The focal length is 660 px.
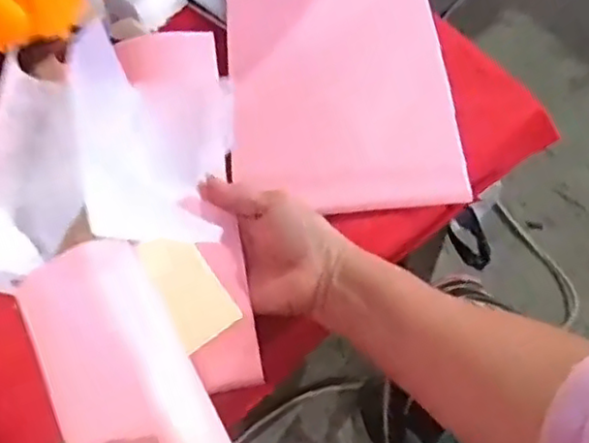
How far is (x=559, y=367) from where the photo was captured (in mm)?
326

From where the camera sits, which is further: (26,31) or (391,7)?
(391,7)

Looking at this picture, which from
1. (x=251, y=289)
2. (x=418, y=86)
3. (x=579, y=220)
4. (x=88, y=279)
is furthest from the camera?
(x=579, y=220)

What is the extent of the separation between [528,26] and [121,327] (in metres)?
1.086

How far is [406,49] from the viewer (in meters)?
0.550

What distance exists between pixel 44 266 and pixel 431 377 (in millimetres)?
215

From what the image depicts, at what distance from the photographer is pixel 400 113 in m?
0.540

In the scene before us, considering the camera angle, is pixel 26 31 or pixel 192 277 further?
pixel 192 277

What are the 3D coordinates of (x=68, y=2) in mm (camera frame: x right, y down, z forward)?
(-132, -127, 388)

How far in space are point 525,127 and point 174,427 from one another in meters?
0.375

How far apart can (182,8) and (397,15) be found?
0.195m

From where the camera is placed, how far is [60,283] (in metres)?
0.318

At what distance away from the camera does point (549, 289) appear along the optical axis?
98.1 centimetres

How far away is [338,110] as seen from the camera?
0.549 metres

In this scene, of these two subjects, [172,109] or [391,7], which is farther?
[391,7]

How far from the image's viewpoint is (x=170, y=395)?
1.010 feet

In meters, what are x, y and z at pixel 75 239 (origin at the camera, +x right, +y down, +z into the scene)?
(-0.106, 0.009, 0.321)

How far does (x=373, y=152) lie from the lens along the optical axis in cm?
53.6

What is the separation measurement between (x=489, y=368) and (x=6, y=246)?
24.9 cm

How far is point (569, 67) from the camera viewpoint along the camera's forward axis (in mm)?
1170

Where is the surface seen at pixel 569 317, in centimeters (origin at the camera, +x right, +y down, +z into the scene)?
(39.5, 13.8, 95.0)

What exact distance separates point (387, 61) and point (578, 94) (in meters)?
0.735

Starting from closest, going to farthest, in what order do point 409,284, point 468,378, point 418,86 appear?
point 468,378
point 409,284
point 418,86
